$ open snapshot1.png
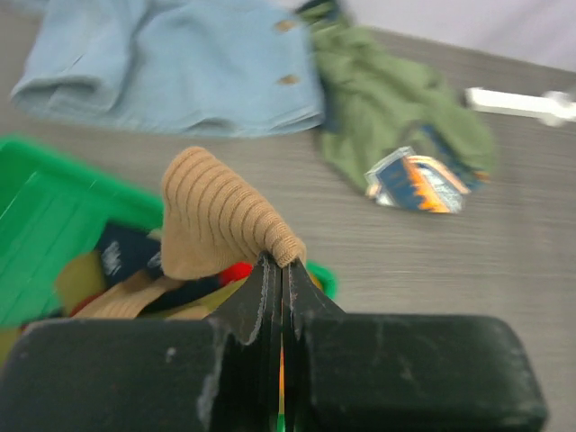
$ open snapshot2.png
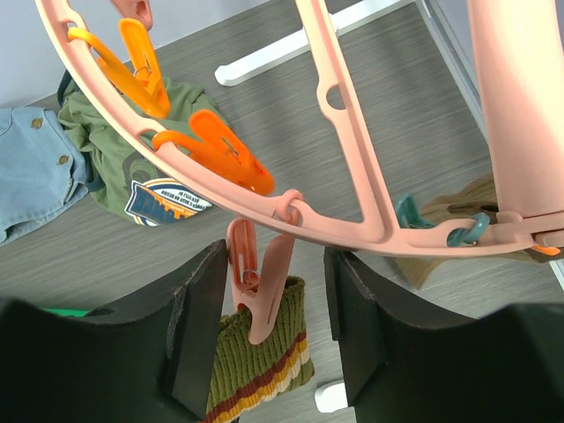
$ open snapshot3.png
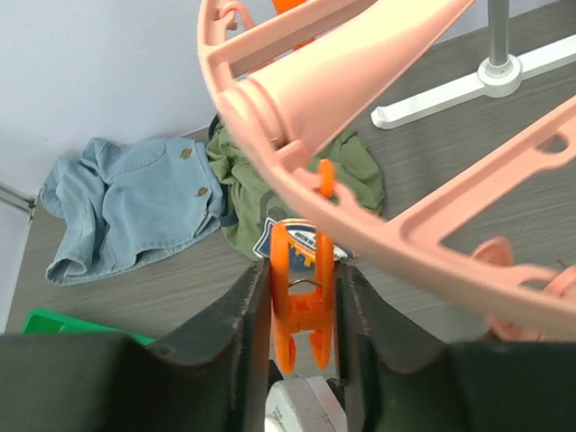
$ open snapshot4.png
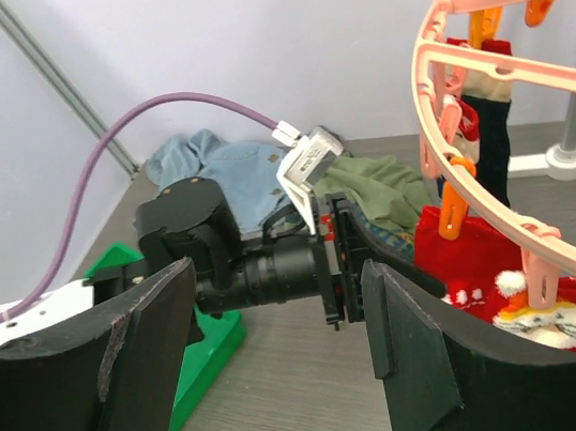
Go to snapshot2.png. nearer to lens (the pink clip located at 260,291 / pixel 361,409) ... pixel 361,409
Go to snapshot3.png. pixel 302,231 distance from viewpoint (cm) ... 59
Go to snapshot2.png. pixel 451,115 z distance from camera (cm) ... 51
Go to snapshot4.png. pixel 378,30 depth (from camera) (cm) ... 69
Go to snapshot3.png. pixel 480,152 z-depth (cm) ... 58
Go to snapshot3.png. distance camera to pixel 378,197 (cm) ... 58
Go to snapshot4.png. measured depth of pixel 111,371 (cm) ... 8
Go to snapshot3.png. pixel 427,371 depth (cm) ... 4
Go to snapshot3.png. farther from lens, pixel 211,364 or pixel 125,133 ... pixel 125,133
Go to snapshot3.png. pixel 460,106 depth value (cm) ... 62
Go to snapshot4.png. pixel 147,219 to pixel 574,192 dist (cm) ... 63
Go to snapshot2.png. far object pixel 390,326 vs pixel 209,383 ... pixel 209,383
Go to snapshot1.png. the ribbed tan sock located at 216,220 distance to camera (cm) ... 14
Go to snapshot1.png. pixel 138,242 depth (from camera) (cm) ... 37
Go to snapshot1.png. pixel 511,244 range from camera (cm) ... 53
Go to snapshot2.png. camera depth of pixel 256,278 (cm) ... 16
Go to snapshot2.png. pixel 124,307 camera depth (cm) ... 8
